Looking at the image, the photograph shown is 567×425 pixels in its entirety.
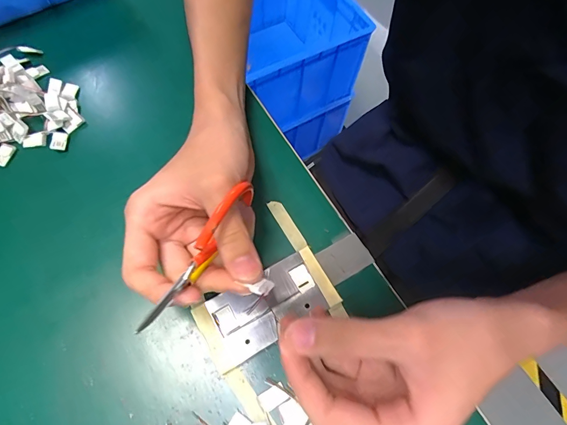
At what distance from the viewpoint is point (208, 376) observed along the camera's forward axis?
0.803ft

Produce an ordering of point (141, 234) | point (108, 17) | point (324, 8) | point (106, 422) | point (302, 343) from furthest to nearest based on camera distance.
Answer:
point (324, 8) > point (108, 17) > point (106, 422) > point (141, 234) > point (302, 343)

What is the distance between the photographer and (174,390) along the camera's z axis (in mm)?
241

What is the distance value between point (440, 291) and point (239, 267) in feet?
0.829

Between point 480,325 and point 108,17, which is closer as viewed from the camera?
point 480,325

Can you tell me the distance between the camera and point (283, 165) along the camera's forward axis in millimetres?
313

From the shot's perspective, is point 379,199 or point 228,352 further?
point 379,199

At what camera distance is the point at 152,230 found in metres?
0.212

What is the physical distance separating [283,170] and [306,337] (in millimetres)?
170

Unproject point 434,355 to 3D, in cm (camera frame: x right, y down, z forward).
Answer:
(7.1, 6.8, 16.4)

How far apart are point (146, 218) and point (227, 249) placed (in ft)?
0.179

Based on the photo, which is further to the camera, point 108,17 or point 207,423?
point 108,17

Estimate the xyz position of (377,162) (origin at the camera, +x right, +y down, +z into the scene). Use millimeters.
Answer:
(118, -62, 436)

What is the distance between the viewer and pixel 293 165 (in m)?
0.315

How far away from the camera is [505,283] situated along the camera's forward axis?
1.111 ft

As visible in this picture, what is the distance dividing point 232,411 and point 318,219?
15.7cm

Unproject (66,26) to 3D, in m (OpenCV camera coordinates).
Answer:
(-0.238, -0.205, 0.383)

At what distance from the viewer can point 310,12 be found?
1000mm

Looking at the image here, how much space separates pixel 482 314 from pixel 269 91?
2.435 feet

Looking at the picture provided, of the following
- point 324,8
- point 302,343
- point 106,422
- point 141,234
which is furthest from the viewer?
point 324,8

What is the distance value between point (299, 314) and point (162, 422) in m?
0.115

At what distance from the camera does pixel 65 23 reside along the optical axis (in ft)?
1.260

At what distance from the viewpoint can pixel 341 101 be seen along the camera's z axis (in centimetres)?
102.7
